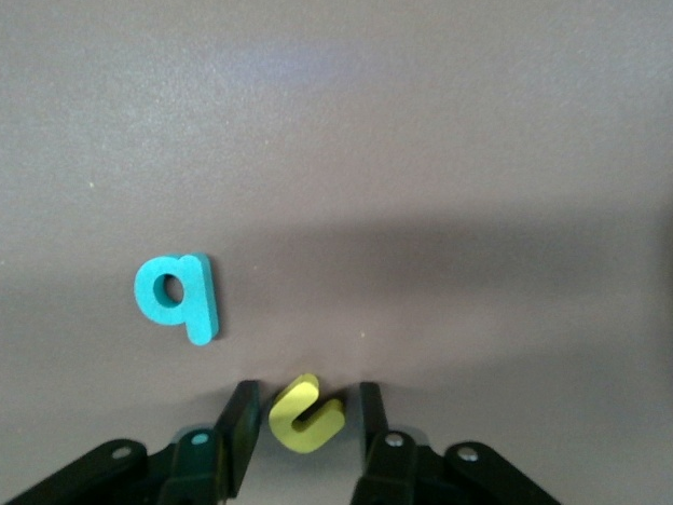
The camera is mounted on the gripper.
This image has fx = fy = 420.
The photo places the surface at column 599, row 216 at a depth of 144 mm.
The distance from the camera to the surface at column 396, row 308 is 150 mm.
The surface at column 332, row 271 has a depth from the camera of 148 mm.
The distance from the camera to the surface at column 591, row 353 is 152 mm.
Along the camera's viewing axis, the surface at column 513, row 297 is 149 mm out.
From the look of it, the surface at column 425, row 386 is 155 mm from the camera.
